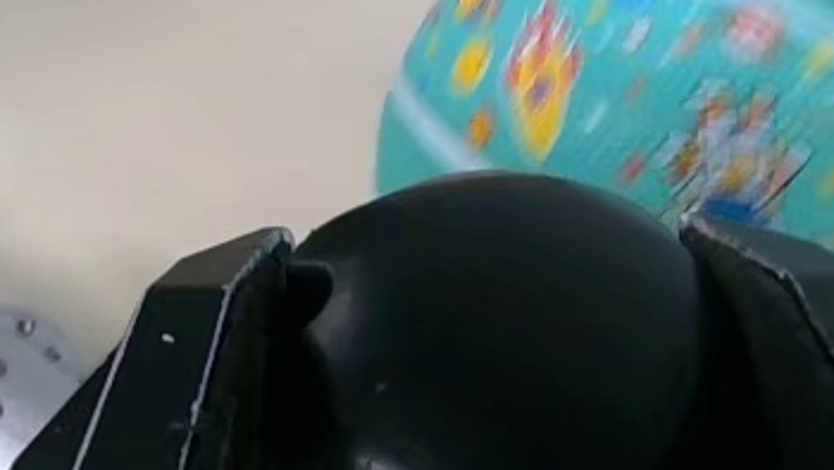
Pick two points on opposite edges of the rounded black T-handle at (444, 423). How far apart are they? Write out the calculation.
Physical size ≈ 3.9 cm
Edges: (279, 437), (718, 401)
Size in the image = √((718 - 279)² + (437 - 401)²) = 440 px
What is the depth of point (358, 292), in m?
0.09
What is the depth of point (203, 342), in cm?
7.1
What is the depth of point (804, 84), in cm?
22.0
